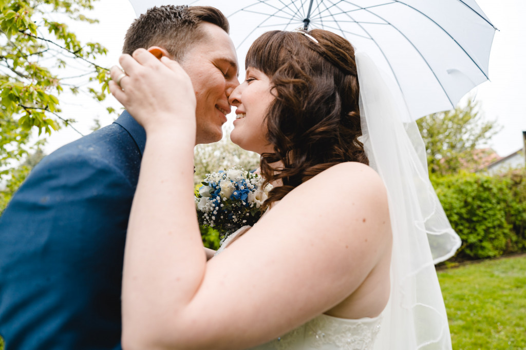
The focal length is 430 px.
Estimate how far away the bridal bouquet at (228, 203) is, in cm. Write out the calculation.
Endpoints: (195, 197), (266, 197)
Physical size ≈ 15.8 cm
Size in pixels = 266 - 195 = 71 px
Distance from the camera = focal length × physical size / size in pixels = 430 × 15.8 / 71 = 95.7 cm
